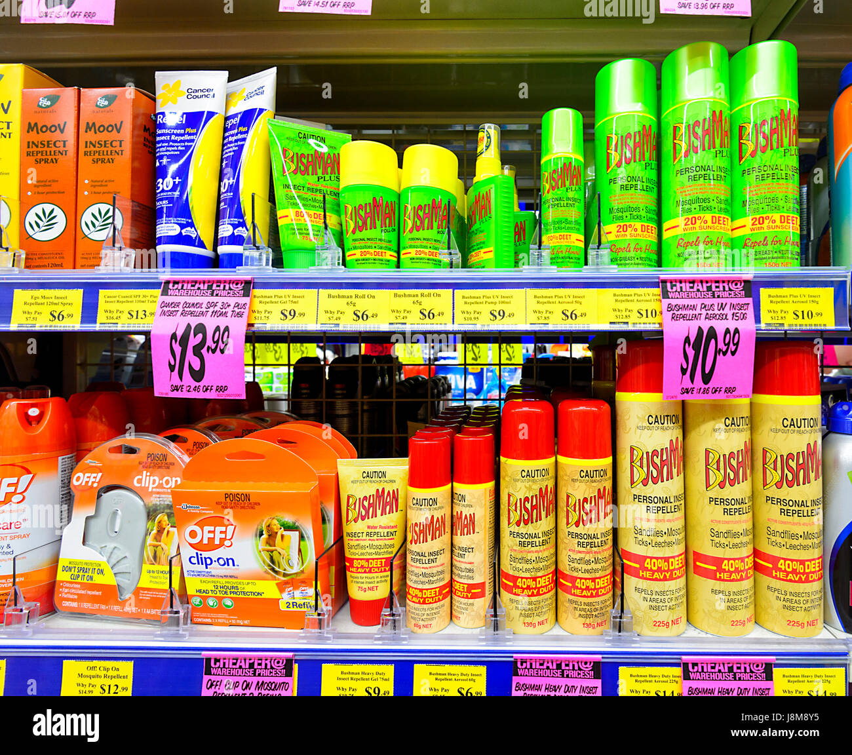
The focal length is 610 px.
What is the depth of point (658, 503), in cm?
43.2
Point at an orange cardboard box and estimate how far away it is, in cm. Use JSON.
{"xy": [48, 177], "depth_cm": 48.8}
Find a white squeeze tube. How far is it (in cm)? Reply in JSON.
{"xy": [246, 164], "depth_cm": 47.7}
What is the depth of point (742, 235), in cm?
44.2
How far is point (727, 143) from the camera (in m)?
0.442
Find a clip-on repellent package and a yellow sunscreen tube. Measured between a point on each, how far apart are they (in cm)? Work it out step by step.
Clip-on repellent package: pixel (250, 535), depth ≈ 44.4 cm
Yellow sunscreen tube: pixel (373, 531), depth ≈ 44.3 cm
Offset in the image plane ≈ 9.0 cm
Depth offset = 44.4 - 44.3 = 0.1 cm
Straight-line distance = √(offset in the image plane² + depth offset²) = √(9.0² + 0.1²) = 9.0 cm
